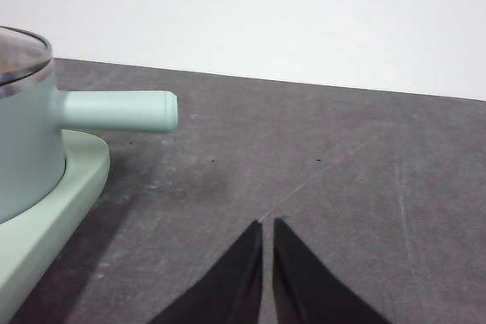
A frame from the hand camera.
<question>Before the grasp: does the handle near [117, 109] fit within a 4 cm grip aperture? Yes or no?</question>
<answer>Yes.</answer>
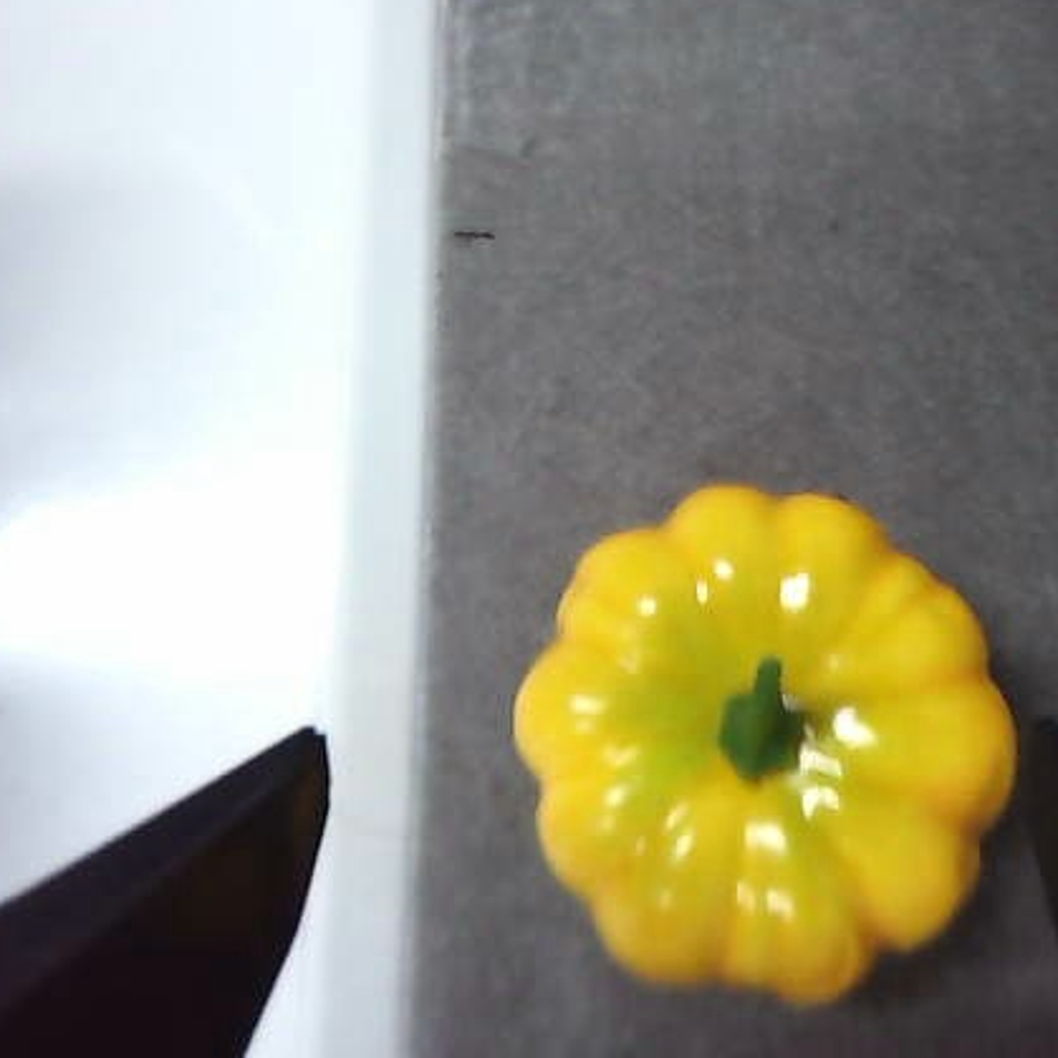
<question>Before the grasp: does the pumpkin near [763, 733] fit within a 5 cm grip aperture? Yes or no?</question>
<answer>No.</answer>
